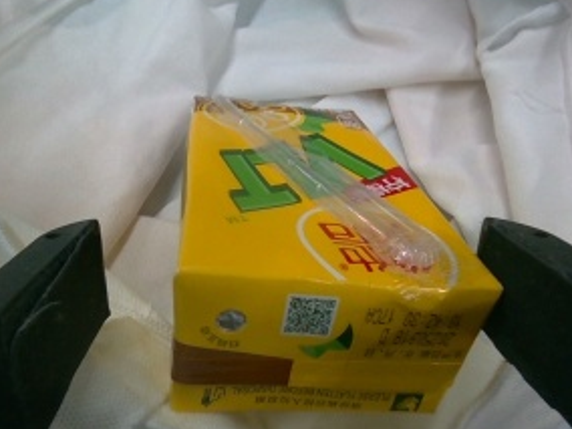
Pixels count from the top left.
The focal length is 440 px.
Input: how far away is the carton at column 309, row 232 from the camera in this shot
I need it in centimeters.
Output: Estimated at 8.6 cm.
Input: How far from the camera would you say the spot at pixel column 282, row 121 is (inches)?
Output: 5.6 in, roughly.
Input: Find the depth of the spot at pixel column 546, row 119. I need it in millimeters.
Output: Estimated at 181 mm.
